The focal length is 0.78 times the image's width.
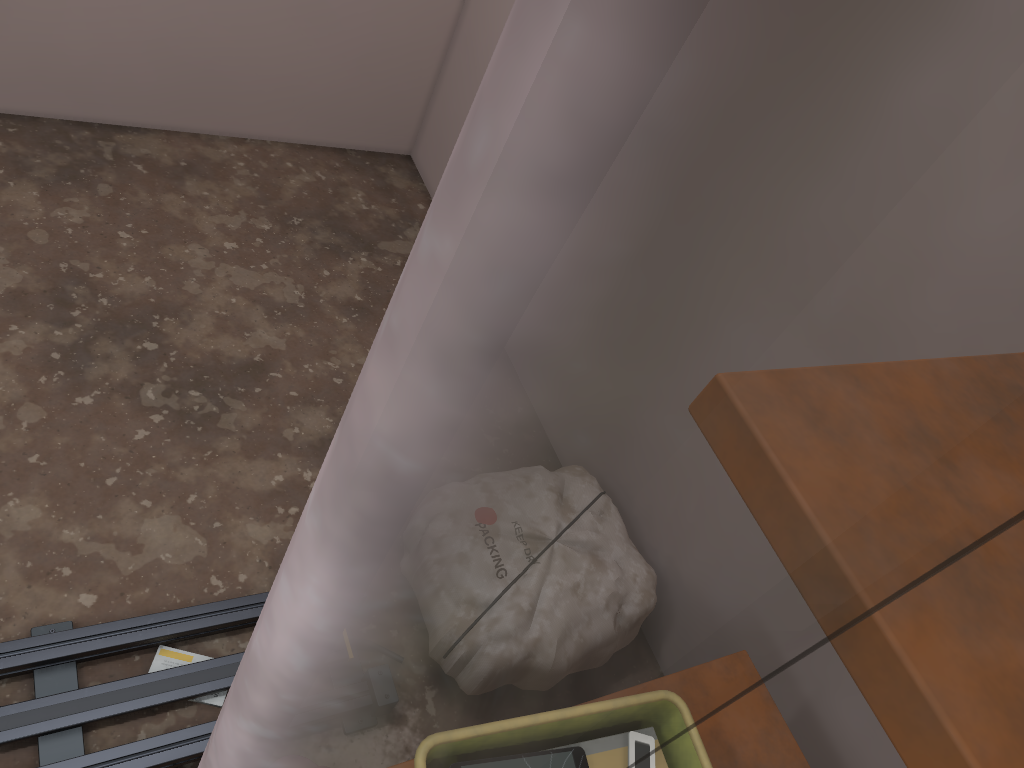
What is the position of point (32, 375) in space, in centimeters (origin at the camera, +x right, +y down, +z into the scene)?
(-95.0, -1.7, 159.0)

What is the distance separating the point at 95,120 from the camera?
2.131 metres

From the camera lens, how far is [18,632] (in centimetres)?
128.8

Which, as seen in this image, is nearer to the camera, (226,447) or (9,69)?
(226,447)

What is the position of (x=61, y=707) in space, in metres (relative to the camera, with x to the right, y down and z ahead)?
(-0.685, 0.492, 1.220)

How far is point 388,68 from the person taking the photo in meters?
2.337

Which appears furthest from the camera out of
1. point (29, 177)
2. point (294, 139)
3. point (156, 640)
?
point (294, 139)

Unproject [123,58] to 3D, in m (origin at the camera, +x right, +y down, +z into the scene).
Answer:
(-0.984, -0.824, 2.032)

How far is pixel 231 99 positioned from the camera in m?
2.229

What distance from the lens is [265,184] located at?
224.1 centimetres

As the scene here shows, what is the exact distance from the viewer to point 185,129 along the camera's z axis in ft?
7.375

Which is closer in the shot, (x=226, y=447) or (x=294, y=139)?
(x=226, y=447)

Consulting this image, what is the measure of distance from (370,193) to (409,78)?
36.0 centimetres

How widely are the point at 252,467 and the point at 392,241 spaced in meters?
0.889

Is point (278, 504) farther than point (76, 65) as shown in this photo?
No

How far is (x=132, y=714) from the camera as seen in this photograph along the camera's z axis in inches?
50.21

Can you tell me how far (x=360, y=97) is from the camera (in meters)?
2.378

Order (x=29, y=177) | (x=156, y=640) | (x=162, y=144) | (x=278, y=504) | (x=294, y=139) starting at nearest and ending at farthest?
(x=156, y=640)
(x=278, y=504)
(x=29, y=177)
(x=162, y=144)
(x=294, y=139)

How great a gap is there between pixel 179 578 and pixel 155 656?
149 millimetres

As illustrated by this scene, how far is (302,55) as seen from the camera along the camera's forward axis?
7.238 feet

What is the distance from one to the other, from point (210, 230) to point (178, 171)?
0.234 meters

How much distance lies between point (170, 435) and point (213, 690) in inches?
21.22

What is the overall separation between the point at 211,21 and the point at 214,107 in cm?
25.0
